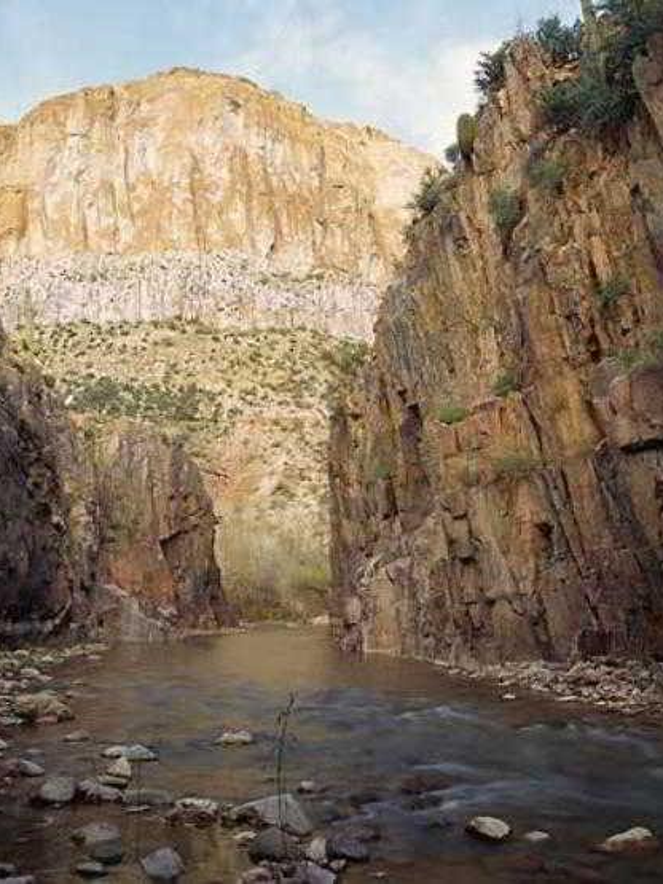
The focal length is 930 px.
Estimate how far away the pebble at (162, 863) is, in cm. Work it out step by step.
Endpoints: (141, 865), (183, 865)
Physical size ~ 32.6 cm
Size in the image = 183 - 141 = 42 px
Distance from the camera = focal length * physical size / size in the image = 930 * 32.6 / 42 = 721.9 cm
